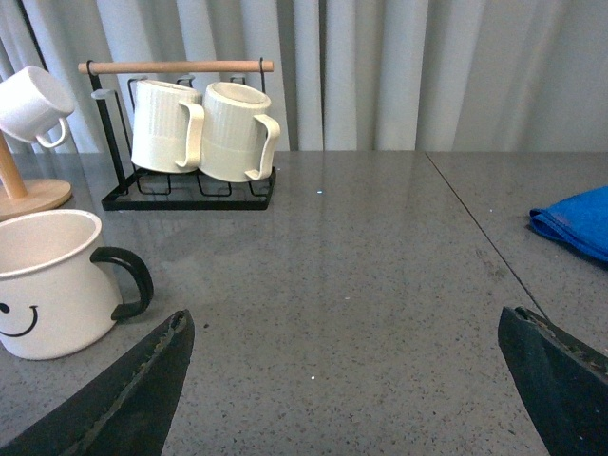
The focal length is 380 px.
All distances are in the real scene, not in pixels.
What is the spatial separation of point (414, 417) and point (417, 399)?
0.54 inches

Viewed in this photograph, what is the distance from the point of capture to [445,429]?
0.23m

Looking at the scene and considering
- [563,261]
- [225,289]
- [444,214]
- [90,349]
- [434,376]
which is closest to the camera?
[434,376]

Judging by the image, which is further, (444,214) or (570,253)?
(444,214)

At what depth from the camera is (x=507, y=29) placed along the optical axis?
62.2cm

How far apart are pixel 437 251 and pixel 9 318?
38.2 centimetres

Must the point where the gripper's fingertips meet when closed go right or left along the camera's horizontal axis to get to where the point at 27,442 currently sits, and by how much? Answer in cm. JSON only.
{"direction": "left", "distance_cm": 5.1}

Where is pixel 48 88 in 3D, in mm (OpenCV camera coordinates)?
(-324, -182, 475)

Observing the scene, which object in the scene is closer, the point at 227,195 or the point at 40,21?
the point at 227,195

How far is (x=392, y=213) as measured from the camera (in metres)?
0.49

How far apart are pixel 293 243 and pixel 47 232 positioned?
0.23 m

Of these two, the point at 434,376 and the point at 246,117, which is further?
the point at 246,117

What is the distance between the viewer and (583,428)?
7.4 centimetres

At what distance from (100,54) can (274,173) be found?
374 millimetres

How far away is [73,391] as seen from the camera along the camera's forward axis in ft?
0.86

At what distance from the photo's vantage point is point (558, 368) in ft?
0.26

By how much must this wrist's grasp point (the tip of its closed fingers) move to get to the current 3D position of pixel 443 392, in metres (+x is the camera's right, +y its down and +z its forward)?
(0.087, 0.087, 0.157)

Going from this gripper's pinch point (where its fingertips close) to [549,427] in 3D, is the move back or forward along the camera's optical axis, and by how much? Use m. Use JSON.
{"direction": "back", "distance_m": 0.017}

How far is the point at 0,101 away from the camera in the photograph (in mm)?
452

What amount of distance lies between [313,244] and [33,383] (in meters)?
0.28

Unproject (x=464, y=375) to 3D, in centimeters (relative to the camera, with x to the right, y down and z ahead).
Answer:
(11.4, 10.3, 26.9)

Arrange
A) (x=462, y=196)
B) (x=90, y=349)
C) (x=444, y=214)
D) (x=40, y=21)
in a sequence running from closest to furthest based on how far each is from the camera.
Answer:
1. (x=90, y=349)
2. (x=444, y=214)
3. (x=462, y=196)
4. (x=40, y=21)

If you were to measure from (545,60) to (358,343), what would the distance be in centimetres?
64.5

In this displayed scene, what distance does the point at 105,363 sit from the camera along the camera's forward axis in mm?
284

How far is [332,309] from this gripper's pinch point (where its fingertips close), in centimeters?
23.8

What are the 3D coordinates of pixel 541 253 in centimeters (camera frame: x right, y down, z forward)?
(25.6, 2.2, 40.6)

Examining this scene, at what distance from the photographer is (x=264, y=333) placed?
1.010ft
